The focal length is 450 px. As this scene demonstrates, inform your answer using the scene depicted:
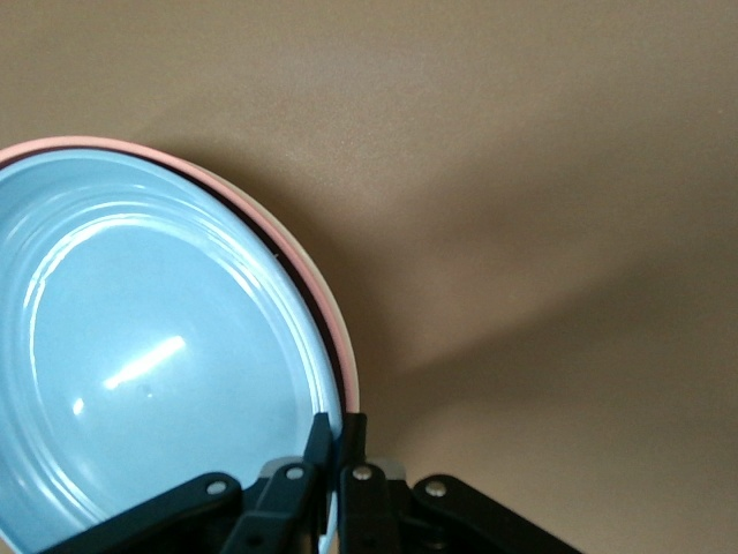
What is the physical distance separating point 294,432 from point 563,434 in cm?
11.4

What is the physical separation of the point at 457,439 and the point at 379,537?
11.8 centimetres

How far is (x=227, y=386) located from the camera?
171 mm

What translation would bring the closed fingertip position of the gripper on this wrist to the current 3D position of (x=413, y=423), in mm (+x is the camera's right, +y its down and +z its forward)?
(29, 5, 36)

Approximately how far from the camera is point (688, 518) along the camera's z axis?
0.619 ft

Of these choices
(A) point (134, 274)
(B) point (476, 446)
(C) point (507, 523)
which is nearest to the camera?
(C) point (507, 523)

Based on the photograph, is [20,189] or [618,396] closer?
[20,189]

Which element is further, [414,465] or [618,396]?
[414,465]

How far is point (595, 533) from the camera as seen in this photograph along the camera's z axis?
197 mm

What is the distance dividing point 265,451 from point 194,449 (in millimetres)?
32

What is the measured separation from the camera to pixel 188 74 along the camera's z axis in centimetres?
18.4

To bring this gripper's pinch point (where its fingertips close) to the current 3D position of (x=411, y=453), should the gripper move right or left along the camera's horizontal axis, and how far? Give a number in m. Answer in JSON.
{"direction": "right", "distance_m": 0.029}

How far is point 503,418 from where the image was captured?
193 mm

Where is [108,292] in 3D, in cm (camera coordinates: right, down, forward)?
(-10.2, 0.5, 17.1)

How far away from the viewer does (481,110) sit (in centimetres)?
16.9

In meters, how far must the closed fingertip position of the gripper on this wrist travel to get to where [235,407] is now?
0.044

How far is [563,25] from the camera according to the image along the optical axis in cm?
15.9

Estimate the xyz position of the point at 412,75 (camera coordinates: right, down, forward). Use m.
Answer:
(0.015, -0.078, 0.170)

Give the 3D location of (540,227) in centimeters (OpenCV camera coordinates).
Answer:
(6.6, -2.0, 17.4)

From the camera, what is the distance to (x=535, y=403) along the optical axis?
0.621 ft

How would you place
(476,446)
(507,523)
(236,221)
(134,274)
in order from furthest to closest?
(476,446), (134,274), (236,221), (507,523)

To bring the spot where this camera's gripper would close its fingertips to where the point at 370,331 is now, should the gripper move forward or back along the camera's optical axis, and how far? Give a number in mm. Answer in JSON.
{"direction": "forward", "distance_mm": 31}

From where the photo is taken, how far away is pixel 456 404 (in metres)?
0.195

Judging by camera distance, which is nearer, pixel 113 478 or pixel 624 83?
pixel 624 83

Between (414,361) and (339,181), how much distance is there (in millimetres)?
83

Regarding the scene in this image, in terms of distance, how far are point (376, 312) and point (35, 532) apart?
0.165 meters

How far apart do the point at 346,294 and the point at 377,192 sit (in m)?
0.046
